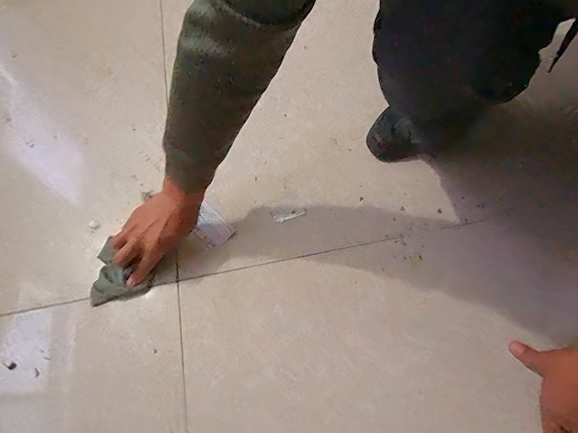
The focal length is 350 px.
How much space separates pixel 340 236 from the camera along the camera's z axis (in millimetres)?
587

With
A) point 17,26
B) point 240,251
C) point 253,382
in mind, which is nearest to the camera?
point 253,382

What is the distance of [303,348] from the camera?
1.706 ft

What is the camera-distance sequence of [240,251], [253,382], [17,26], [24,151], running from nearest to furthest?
[253,382], [240,251], [24,151], [17,26]

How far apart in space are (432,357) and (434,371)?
0.02m

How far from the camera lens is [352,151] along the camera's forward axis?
0.67 meters

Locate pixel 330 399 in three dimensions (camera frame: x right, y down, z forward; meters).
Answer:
(0.060, 0.262, 0.499)

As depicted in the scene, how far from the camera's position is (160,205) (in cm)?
49.5

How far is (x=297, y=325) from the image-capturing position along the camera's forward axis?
53.2 cm

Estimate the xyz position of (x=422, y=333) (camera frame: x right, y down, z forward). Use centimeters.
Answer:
(20.7, 18.1, 53.9)

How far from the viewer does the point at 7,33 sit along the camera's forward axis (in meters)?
0.89

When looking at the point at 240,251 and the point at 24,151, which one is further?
the point at 24,151

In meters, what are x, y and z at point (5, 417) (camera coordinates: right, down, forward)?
(-0.393, 0.279, 0.482)

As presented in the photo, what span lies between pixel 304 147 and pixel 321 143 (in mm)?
34

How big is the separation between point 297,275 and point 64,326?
36.6 centimetres

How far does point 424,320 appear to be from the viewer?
1.785 ft

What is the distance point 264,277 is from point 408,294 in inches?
9.14

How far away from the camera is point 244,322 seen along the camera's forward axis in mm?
533

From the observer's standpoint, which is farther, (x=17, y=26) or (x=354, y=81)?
(x=17, y=26)

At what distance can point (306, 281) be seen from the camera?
55.7 cm

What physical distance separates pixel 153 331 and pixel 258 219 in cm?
24.1

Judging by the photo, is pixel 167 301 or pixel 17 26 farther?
pixel 17 26

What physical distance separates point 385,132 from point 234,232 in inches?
13.64
